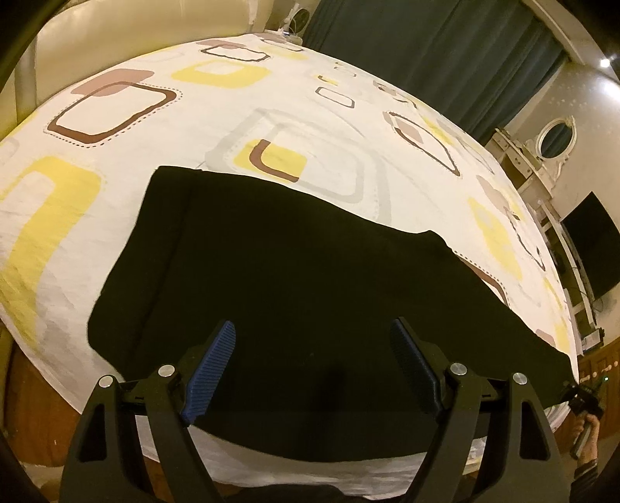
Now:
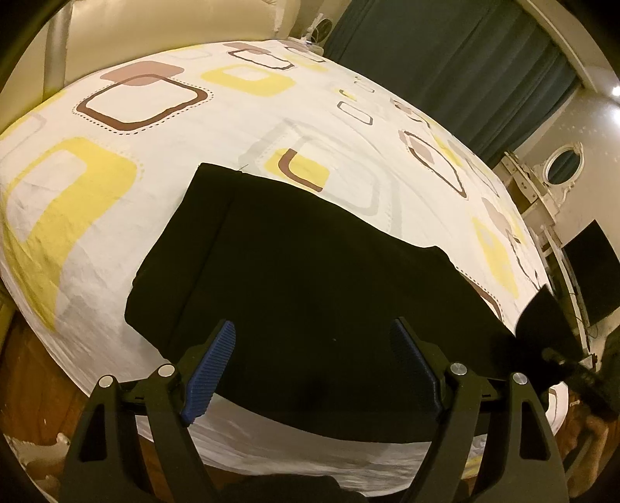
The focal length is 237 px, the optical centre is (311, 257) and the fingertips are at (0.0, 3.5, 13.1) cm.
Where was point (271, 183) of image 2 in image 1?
[234, 179]
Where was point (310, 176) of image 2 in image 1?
[285, 166]
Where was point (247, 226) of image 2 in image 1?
[205, 229]
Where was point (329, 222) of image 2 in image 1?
[302, 215]
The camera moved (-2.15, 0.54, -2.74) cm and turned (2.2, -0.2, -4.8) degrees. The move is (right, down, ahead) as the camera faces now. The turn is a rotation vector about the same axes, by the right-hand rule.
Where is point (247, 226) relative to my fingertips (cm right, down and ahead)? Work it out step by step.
In image 1: (205, 229)
Lens distortion: too large to triangulate
Estimated depth ≈ 18.3 cm
Right of the camera ≈ -5.1 cm
Down from the camera ≈ -2.5 cm
From the fingertips = (right, down, depth) − fingertips = (-5.1, -2.5, 18.3) − (0.0, 3.5, 13.1) = (-5.1, -6.0, 5.2) cm
Between the fingers? no
